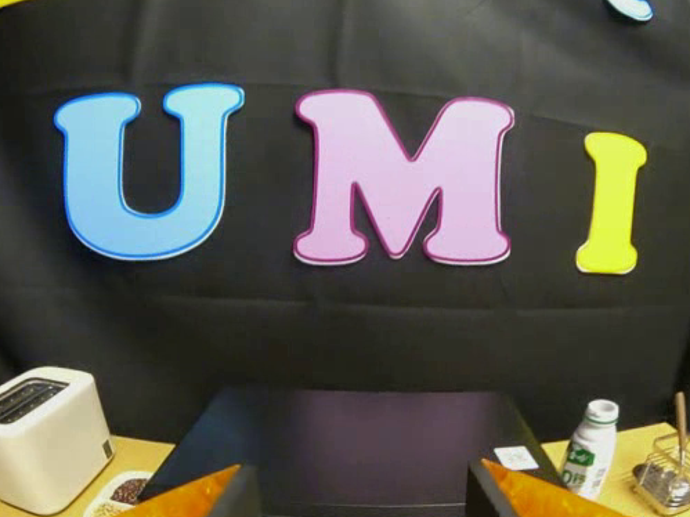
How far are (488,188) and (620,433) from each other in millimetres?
550

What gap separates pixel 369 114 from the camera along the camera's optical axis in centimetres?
69.8

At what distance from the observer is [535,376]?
78.4cm

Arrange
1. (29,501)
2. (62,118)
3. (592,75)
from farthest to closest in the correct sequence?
(592,75) → (62,118) → (29,501)

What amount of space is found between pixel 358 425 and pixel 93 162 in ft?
2.019

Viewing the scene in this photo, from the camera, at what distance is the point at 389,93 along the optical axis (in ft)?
2.303

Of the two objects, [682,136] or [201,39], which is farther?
[682,136]

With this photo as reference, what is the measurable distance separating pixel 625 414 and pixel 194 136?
3.587 feet

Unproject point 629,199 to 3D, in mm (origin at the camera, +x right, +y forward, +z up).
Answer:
(568, 775, 143)

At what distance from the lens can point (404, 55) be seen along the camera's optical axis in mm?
699

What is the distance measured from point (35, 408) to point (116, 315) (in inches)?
10.78

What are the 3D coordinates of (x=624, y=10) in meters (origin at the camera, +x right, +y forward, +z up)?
(0.625, 0.739, 0.671)

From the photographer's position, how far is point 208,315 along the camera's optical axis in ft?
2.295

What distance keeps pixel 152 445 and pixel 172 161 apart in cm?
51.7

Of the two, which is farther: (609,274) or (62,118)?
(609,274)

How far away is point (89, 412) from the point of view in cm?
51.0

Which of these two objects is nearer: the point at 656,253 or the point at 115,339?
the point at 115,339

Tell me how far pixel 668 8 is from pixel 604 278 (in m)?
0.842

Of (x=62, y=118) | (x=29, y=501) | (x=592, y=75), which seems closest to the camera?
(x=29, y=501)

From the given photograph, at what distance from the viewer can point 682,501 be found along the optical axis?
37.8 centimetres

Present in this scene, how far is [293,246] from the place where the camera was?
70.6cm

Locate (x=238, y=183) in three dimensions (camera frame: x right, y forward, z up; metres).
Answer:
(-0.166, 0.686, 0.135)

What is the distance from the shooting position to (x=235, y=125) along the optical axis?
0.676 metres
